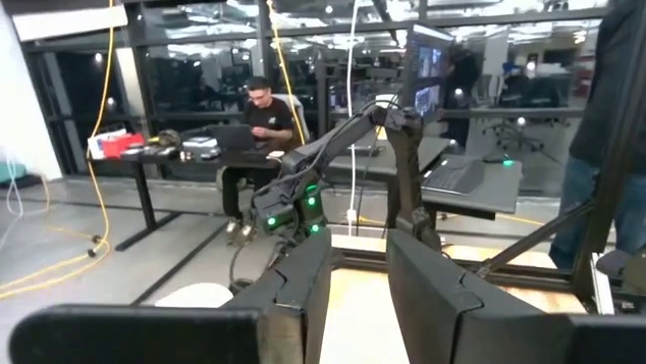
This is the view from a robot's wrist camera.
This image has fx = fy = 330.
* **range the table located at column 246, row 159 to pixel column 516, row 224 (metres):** 2.40
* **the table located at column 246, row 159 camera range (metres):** 2.28
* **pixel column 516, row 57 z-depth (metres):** 3.14
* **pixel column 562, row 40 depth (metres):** 3.02
